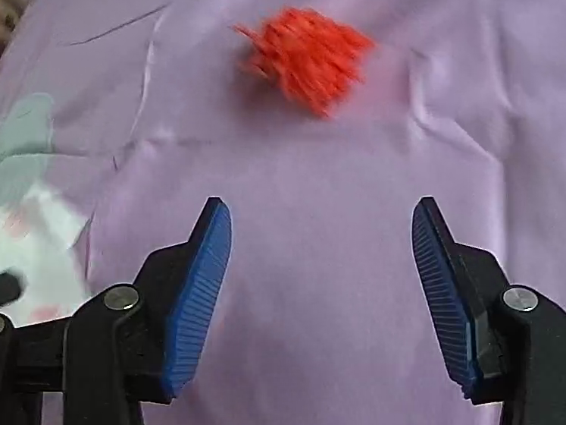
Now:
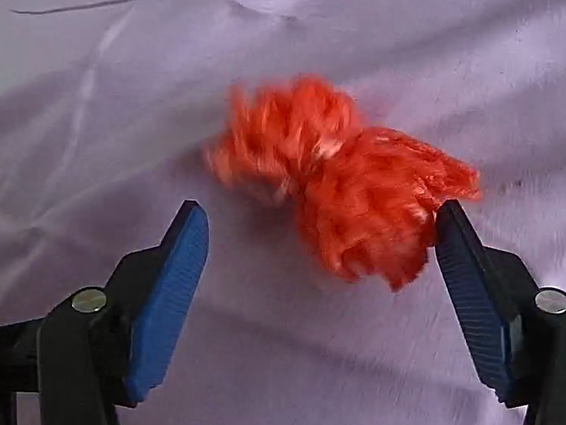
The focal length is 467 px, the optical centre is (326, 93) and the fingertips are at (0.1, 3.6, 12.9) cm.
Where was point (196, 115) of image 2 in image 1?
[222, 47]
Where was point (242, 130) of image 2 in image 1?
[254, 46]
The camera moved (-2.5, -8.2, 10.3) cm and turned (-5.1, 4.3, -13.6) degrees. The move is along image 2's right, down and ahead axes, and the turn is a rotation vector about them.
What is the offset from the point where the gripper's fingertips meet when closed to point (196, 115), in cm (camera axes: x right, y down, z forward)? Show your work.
In image 1: (222, 47)
Lens distortion: small
Without the rotation = (222, 47) rotated by (5.1, -4.3, 13.6) degrees = (202, -25)
Parallax in y = -25 − 115 = -140 px
Pixels from centre = -25 − 93 = -118 px
Depth = (focal length × move down − pixels from centre × move ahead) / parallax = (467 × (-8.2) − (-118) × 10.3) / (-140) = (-3829.4 − (-1215.4)) / (-140) = -2614 / (-140) = 18.7 cm
Right of the camera = (x − centre x) × depth / focal length = (196 − 326) × 18.7 / 467 = -5.2 cm
Down from the camera = (y − centre y) × depth / focal length = (115 − 93) × 18.7 / 467 = 0.9 cm
Offset = (right, down, depth) − fingertips = (-5.2, 0.9, 18.7) − (0.1, 3.6, 12.9) = (-5.3, -2.7, 5.8) cm
Between the fingers? no
